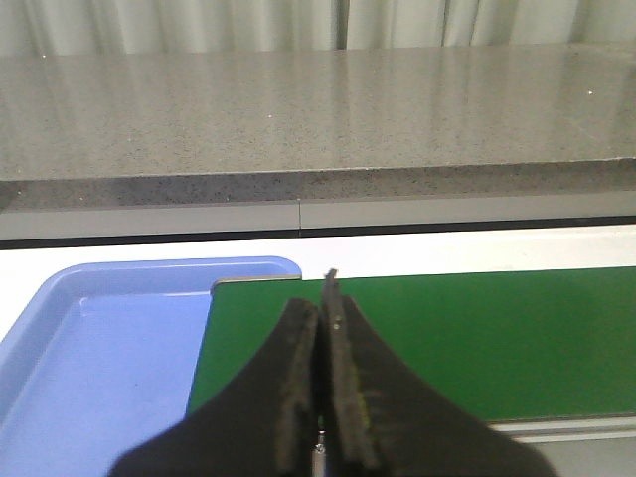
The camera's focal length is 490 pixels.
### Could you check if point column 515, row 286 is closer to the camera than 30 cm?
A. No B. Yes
A

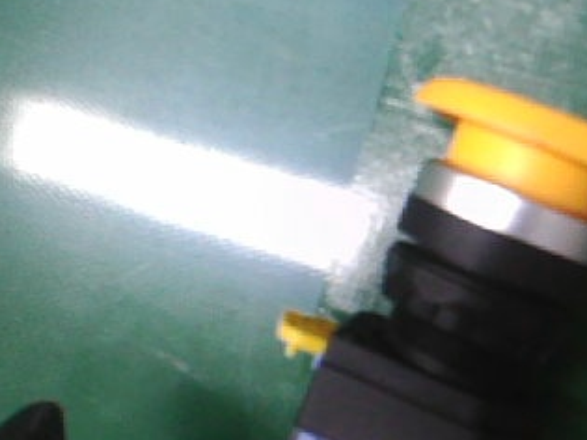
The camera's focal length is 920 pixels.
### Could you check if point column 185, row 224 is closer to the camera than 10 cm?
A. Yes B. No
B

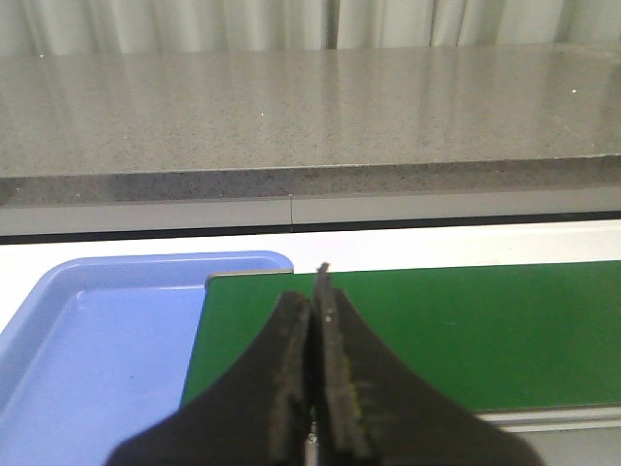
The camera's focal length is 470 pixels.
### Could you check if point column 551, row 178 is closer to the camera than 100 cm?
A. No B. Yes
B

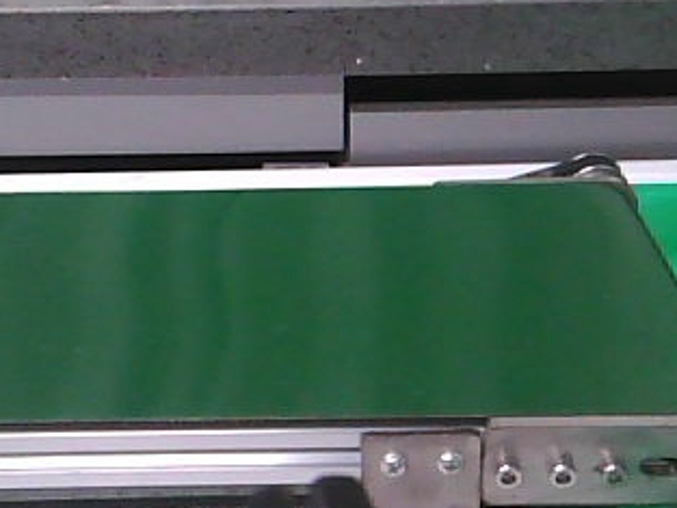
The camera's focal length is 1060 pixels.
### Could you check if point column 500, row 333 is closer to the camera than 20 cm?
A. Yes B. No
B

